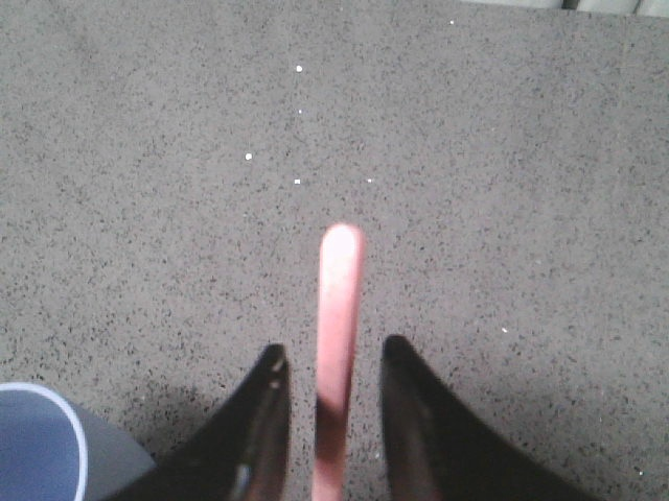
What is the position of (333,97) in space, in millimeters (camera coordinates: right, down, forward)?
(2, -110, 403)

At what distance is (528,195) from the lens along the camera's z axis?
0.336m

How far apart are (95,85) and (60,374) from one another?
0.256 m

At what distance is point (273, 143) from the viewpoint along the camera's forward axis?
387mm

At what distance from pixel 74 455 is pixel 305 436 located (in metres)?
0.114

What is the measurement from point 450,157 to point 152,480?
325 mm

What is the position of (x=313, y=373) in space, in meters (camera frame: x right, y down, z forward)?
(-0.010, 0.077, 0.294)

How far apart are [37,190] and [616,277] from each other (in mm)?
402

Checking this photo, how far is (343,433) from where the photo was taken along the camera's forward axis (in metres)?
0.114

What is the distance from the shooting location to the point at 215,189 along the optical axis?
0.372 meters

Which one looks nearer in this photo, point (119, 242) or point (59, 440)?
point (59, 440)

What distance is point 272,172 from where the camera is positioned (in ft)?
1.224

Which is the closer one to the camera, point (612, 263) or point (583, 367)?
point (583, 367)

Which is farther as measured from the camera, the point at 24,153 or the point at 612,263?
the point at 24,153

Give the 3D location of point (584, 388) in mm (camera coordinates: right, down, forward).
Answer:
(133, 79, 271)

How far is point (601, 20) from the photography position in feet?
1.341

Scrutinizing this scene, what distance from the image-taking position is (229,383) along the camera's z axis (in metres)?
0.297

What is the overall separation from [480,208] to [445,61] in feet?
0.460

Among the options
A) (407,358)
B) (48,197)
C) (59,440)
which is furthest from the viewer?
(48,197)

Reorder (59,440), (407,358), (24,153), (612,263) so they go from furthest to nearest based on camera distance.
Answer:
(24,153) > (612,263) > (59,440) > (407,358)

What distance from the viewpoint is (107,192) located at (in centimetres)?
38.3

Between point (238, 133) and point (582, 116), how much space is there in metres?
0.249

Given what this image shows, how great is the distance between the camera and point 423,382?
0.300 ft
